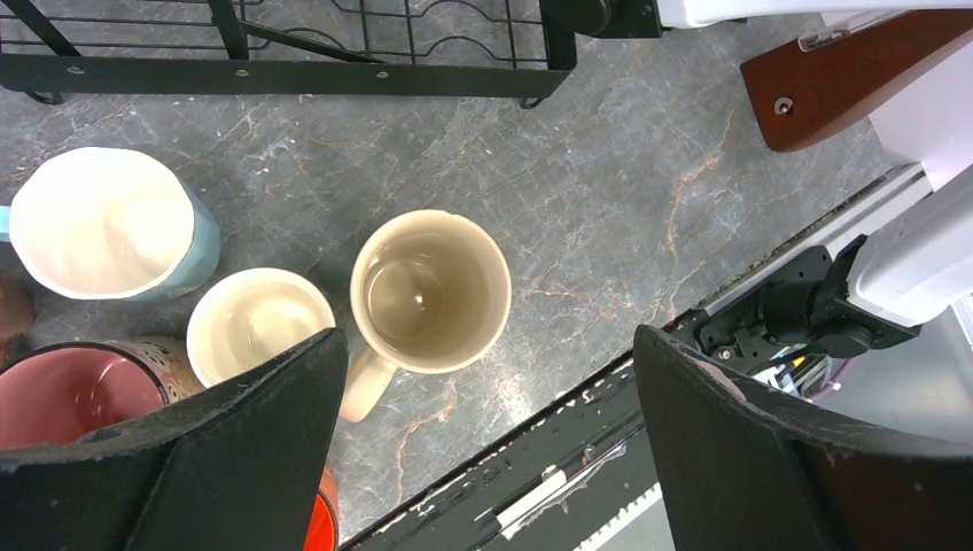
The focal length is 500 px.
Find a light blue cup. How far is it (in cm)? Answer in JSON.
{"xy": [109, 229], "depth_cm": 33.1}
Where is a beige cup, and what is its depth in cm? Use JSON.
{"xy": [262, 310], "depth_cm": 37.4}
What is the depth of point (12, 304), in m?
0.303
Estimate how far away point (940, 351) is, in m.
0.596
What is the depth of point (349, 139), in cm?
41.1
